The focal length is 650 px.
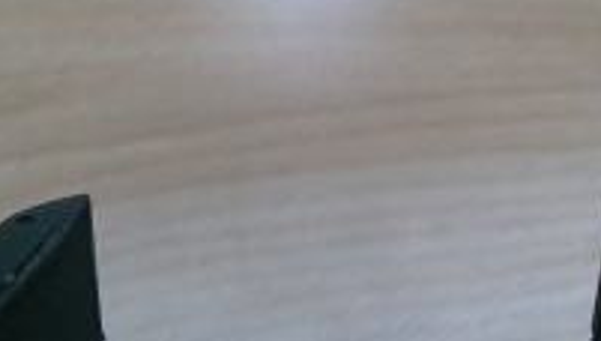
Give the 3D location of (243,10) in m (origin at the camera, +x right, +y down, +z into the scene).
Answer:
(-0.015, -0.043, 0.176)

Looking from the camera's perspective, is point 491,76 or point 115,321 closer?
point 115,321

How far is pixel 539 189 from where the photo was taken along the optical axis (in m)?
0.157

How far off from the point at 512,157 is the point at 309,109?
0.169ft

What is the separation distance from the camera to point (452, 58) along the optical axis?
0.177 m

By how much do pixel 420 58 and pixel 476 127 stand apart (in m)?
0.025

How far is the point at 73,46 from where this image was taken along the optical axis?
162 millimetres

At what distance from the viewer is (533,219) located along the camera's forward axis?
15.3cm

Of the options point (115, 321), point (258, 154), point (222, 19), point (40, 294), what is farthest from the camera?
point (222, 19)

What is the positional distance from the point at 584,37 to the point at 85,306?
158 millimetres

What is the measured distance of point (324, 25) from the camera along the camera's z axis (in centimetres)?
17.7

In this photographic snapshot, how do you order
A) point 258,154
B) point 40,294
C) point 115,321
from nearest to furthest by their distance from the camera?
point 40,294 → point 115,321 → point 258,154

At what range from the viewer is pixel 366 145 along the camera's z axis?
15.8 cm

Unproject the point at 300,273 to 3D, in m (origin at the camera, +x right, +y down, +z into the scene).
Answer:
(0.000, 0.022, 0.138)

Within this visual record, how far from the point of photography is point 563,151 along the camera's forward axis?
165 millimetres

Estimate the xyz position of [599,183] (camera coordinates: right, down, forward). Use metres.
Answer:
(0.074, 0.003, 0.160)

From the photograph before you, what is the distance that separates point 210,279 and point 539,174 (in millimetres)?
84

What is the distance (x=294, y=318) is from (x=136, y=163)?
0.050 meters

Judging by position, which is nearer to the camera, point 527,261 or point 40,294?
point 40,294

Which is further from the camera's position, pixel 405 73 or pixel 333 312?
pixel 405 73

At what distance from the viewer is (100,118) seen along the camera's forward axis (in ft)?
0.497

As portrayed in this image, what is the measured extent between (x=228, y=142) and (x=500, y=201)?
6.6 cm

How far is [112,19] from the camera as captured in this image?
6.62 inches
